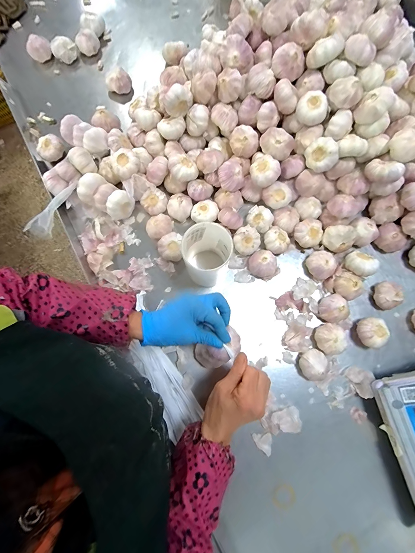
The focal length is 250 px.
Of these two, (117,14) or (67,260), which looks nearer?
(117,14)

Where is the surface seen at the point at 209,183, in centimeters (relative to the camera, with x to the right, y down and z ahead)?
(0.4, -20.6, 54.8)

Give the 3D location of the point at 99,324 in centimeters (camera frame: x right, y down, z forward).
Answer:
(-15.0, 6.7, 34.7)

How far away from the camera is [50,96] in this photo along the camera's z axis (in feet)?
2.098

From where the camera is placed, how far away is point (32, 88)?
2.103ft

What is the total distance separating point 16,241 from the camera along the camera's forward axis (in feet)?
4.737

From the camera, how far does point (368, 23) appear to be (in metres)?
0.469

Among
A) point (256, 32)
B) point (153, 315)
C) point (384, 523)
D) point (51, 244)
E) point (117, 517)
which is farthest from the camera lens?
point (51, 244)

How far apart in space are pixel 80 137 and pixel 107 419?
1.967ft

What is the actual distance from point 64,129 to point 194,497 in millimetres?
749

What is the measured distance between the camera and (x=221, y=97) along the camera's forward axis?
524 millimetres

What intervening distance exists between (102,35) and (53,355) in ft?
2.791

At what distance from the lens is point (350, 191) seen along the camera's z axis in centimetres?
51.4

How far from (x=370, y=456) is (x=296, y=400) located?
173mm

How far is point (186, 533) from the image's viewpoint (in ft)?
1.071

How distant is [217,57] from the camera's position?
525mm

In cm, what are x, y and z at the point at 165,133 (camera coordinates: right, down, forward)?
(-9.1, -31.1, 54.3)

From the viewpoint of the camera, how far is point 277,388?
0.488 meters

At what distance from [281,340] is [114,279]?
1.230 ft

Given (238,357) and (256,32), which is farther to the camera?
(256,32)

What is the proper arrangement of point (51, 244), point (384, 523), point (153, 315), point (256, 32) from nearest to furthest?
1. point (153, 315)
2. point (384, 523)
3. point (256, 32)
4. point (51, 244)

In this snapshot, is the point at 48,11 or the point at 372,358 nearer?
the point at 372,358

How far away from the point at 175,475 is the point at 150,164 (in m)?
0.567
